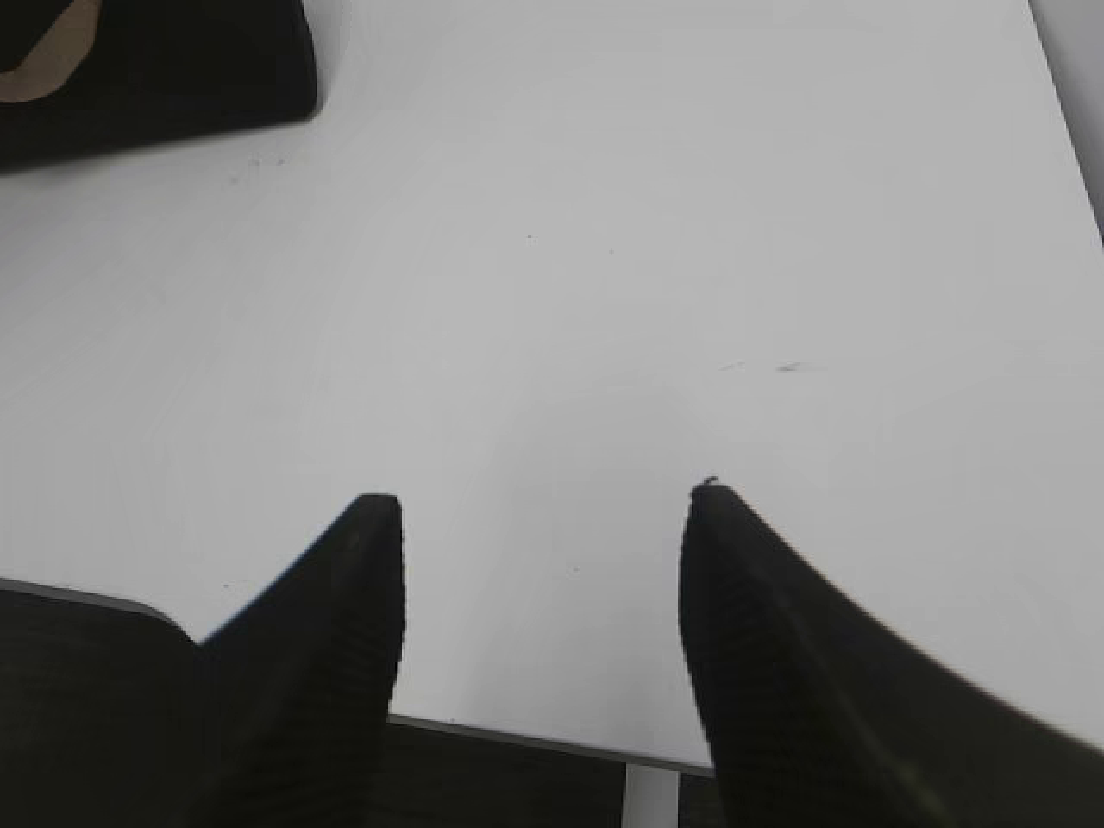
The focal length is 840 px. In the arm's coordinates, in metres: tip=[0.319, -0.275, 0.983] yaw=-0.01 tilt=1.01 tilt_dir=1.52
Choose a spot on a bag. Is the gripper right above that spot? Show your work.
Bag: pixel (157, 71)
Spot straight below the gripper: (492, 789)
Offset right in the picture ≈ -0.170 m
Offset up in the picture ≈ 0.307 m
Picture right, in the arm's axes = (cos(yaw), sin(yaw)) = (cos(-0.01), sin(-0.01)) = (1.000, -0.010)
Picture up, in the arm's axes = (-sin(yaw), cos(yaw)) = (0.010, 1.000)
Move = offset right × picture right + offset up × picture up = -0.170 × (1.000, -0.010) + 0.307 × (0.010, 1.000) = (-0.167, 0.309) m
New position = tip + move = (0.319, -0.275) + (-0.167, 0.309) = (0.152, 0.034) m
Distance to move = √((-0.167)² + 0.309²) = 0.351 m
Lined up (within 0.02 m)? 0.351 ≥ 0.02, so no
